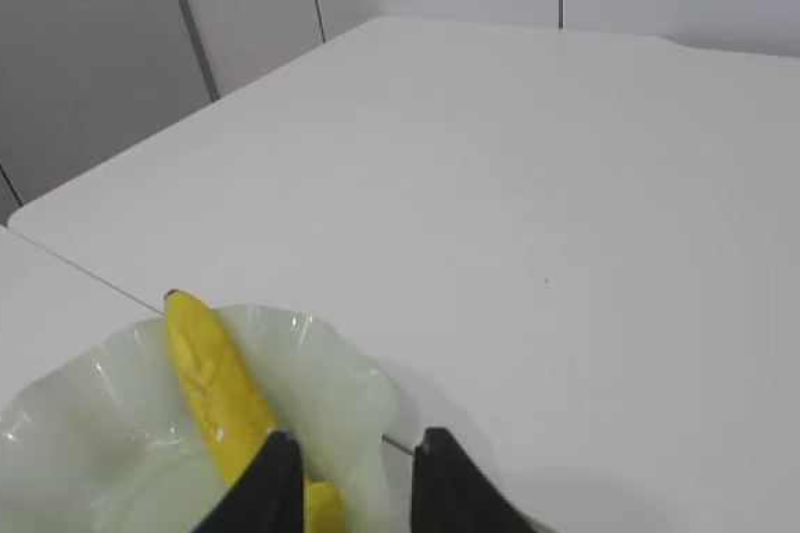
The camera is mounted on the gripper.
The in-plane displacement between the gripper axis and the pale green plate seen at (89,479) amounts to six inches left and seven inches down.
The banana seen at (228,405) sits ten inches from the gripper's fingertips.
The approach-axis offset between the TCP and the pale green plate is eight inches.
